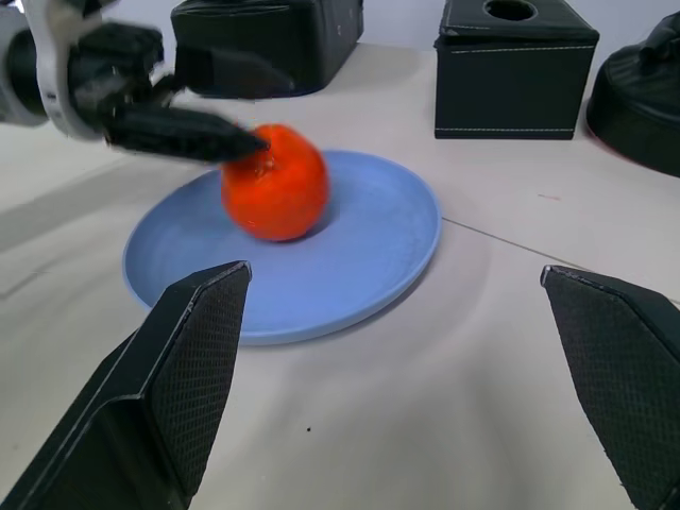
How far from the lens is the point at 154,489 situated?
63 millimetres

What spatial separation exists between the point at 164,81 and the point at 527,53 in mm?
269

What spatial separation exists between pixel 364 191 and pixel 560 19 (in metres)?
0.21

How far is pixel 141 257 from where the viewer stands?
26.7cm

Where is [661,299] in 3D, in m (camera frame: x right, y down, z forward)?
(0.057, 0.008, 0.072)

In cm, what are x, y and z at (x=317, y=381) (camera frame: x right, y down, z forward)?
(-0.8, 6.1, 20.1)

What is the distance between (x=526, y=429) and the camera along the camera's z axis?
6.69 inches

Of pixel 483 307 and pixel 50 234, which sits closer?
pixel 483 307

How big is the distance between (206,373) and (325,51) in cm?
50.0

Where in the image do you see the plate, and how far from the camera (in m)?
(367,249), 0.268 m

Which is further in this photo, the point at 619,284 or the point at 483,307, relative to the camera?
the point at 483,307

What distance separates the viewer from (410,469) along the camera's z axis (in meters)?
0.16

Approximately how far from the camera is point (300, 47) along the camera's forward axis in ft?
1.59

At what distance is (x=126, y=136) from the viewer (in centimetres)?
22.8

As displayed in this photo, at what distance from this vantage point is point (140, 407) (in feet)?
0.19

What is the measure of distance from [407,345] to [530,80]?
0.25 m

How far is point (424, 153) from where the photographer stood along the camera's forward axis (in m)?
0.37

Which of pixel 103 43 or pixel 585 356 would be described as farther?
pixel 103 43
